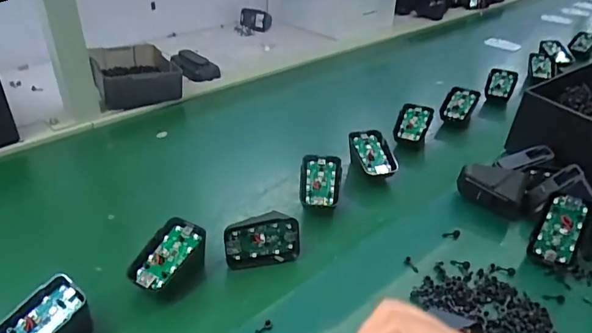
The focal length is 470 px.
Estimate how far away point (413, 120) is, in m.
0.645
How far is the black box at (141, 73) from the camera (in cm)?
74.6
